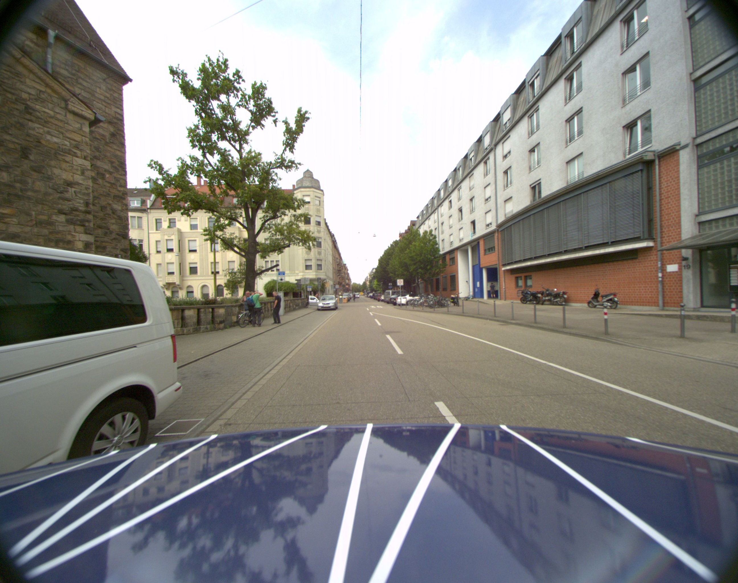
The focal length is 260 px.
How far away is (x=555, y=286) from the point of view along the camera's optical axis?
1857 cm

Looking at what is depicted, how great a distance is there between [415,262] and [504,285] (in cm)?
1505

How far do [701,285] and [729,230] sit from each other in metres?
2.37

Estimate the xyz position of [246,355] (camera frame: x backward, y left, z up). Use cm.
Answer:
(-725, 347, -171)

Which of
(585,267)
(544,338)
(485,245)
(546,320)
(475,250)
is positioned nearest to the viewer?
(544,338)

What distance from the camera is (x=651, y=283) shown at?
12419 mm

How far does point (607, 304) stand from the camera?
13897 mm

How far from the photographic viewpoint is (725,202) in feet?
32.9

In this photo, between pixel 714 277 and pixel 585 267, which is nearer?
pixel 714 277

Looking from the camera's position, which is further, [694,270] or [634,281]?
[634,281]

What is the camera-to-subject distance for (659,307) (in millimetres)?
12052

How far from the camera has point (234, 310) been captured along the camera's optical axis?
12.4 meters

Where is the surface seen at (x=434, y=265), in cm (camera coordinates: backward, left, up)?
(-3894, -963, 433)

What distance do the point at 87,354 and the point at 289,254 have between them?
41967mm

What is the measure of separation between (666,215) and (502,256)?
12.6 meters

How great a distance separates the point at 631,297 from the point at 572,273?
3.93 meters

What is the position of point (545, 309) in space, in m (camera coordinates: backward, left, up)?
(-15.49, -10.45, -0.89)

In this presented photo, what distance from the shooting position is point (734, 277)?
32.2ft

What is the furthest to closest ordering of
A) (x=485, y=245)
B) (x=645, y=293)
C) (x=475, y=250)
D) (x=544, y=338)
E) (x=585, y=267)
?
(x=475, y=250) → (x=485, y=245) → (x=585, y=267) → (x=645, y=293) → (x=544, y=338)

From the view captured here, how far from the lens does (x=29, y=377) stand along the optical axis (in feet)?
5.44

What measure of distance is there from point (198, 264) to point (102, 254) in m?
35.7

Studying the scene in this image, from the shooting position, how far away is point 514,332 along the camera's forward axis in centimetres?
976
